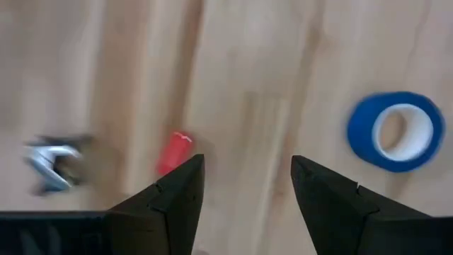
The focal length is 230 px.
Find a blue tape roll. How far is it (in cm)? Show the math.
Location: (414, 151)
Opposite edges: (380, 166), (411, 93)
Size in the image = √((411 − 380)² + (166 − 93)²) = 79 px
Actual size ≈ 6.0 cm
Depth = focal length × actual size ÷ size in the image = 230 × 6.0 ÷ 79 = 17.5 cm
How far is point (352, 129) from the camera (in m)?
0.193
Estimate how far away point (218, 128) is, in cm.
20.3
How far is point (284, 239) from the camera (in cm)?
21.2
